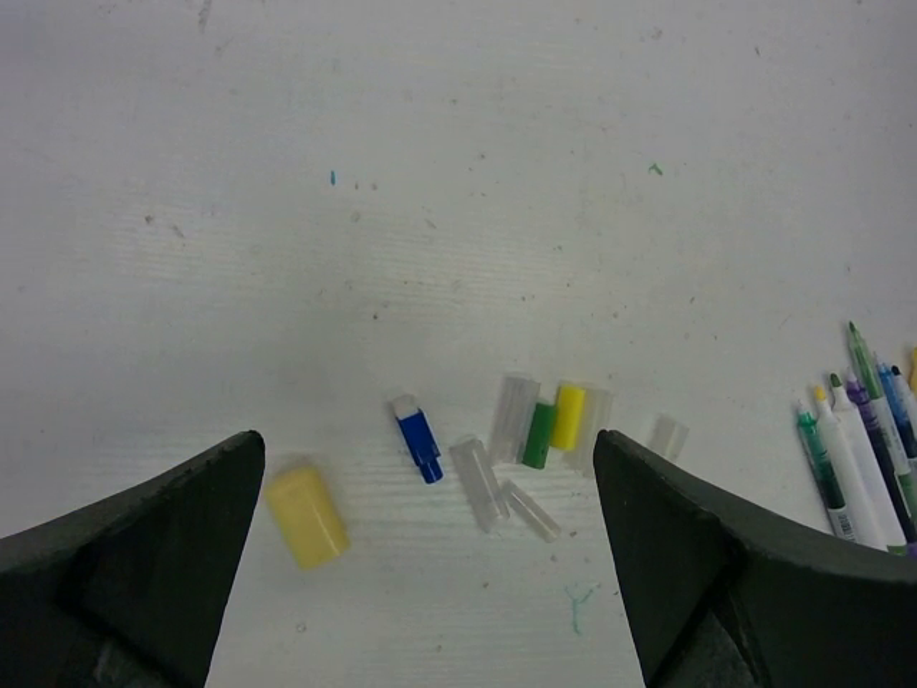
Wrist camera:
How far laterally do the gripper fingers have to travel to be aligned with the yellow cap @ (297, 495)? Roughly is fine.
6 cm left
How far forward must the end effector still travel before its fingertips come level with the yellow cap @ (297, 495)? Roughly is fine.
About 3 cm
